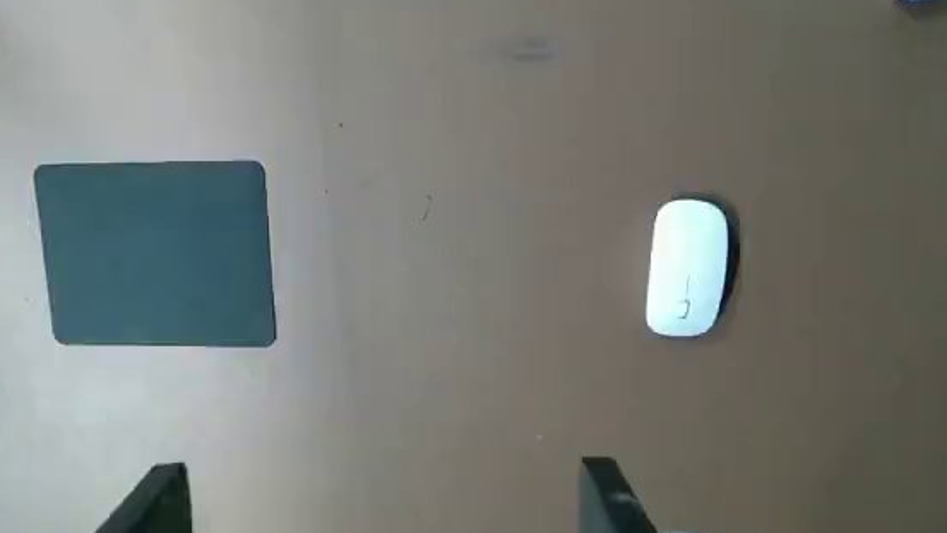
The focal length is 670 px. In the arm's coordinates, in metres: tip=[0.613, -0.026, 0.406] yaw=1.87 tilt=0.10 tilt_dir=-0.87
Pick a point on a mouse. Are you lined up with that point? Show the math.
Mouse: at (685, 264)
Where the gripper would land: (462, 223)
Error right in the image: about 0.175 m
Error up in the image: about -0.029 m
Image right, in the arm's axes = (cos(yaw), sin(yaw)) = (cos(1.87), sin(1.87)) = (-0.295, 0.956)
Image up, in the arm's axes = (-sin(yaw), cos(yaw)) = (-0.956, -0.295)
Move = error right * image right + error up * image up = 0.175 * (-0.295, 0.956) + (-0.029) * (-0.956, -0.295) = (-0.024, 0.176) m
Target = tip + move = (0.613, -0.026) + (-0.024, 0.176) = (0.589, 0.150) m
Distance to move = sqrt((-0.024)^2 + 0.176^2) = 0.178 m
Lined up (within 0.02 m)? 0.178 >= 0.02, so no
